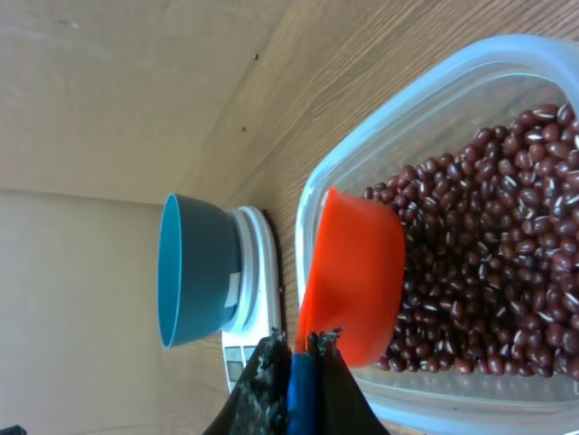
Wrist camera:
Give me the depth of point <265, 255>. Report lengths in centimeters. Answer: 40.5
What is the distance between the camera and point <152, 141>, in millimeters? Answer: 771
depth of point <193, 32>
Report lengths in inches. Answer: 19.3
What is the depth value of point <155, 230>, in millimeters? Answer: 1179
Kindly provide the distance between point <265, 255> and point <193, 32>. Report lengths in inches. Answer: 11.7
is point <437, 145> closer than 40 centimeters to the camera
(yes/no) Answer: Yes
